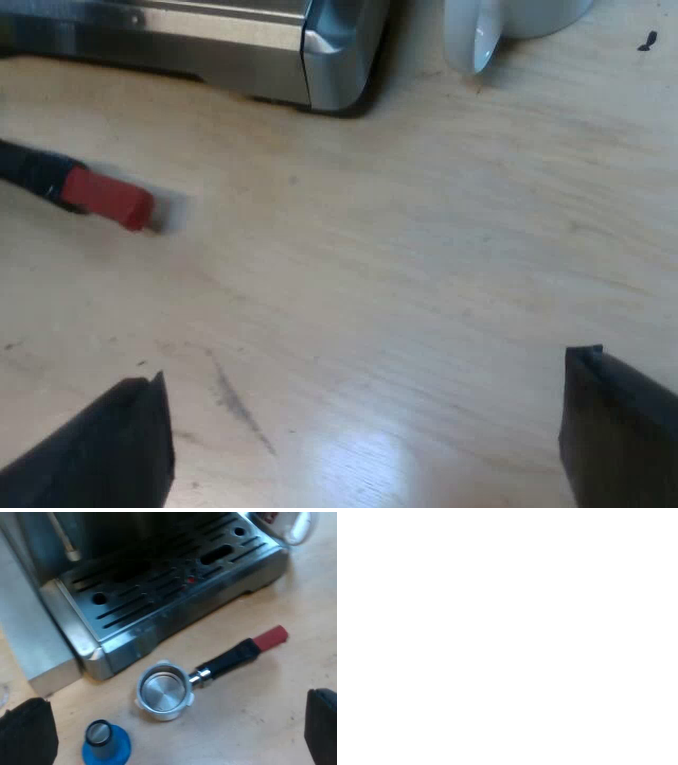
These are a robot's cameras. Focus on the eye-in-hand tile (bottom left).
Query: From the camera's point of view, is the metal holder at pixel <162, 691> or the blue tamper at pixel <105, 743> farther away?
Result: the metal holder
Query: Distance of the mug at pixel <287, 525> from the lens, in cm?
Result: 49.4 centimetres
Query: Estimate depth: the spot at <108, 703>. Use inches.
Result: 14.7 inches
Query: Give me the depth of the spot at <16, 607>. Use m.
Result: 0.373 metres
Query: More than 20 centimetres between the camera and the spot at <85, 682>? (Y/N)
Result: Y
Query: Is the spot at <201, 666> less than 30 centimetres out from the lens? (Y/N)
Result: N
